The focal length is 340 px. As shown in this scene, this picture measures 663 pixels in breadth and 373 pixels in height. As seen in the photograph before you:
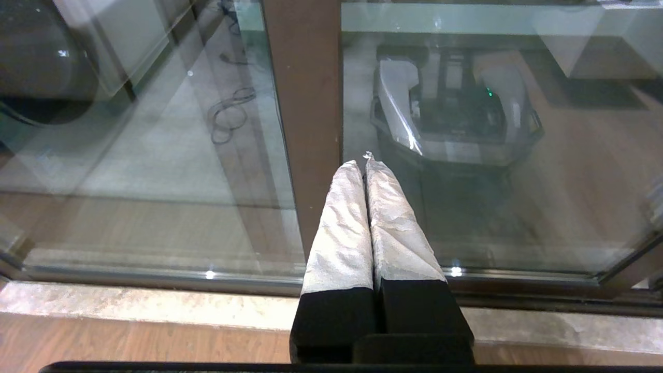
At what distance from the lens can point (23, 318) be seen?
83.1 centimetres

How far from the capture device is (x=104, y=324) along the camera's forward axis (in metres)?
0.816

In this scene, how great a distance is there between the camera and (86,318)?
0.822 m

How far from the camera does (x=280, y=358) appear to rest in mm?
774

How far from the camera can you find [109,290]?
33.74 inches

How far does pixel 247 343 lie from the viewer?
0.786 meters

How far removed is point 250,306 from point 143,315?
0.263 metres

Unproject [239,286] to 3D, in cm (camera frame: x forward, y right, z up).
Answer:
(85.6, -23.5, -24.3)

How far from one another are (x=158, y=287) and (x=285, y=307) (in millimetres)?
333

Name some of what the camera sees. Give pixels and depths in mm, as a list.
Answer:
- bottom track (155, 277): 837 mm

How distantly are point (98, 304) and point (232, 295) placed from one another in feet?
1.107

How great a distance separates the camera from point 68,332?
80.8cm

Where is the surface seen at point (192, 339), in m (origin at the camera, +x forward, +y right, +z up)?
(0.793, -0.331, -0.353)

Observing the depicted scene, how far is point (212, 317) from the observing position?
2.701 feet

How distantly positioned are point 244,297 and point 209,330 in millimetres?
108
